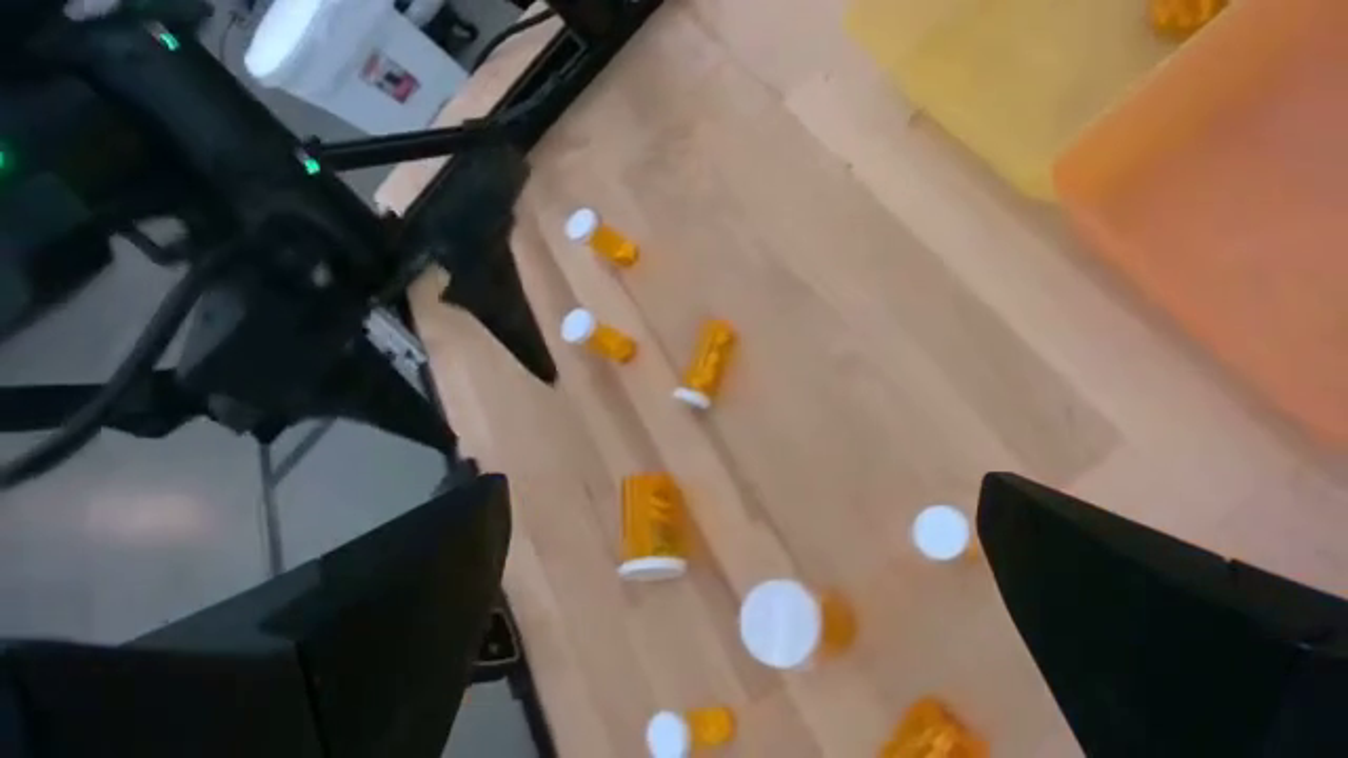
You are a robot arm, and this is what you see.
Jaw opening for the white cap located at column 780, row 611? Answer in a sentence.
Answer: The white cap located at column 780, row 611 is approximately 4.5cm in width.
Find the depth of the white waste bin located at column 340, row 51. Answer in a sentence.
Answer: In camera coordinates, the white waste bin located at column 340, row 51 has a depth of 199.7cm.
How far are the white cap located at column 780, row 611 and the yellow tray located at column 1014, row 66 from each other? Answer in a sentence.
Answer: The actual distance between the white cap located at column 780, row 611 and the yellow tray located at column 1014, row 66 is close to 37.0cm.
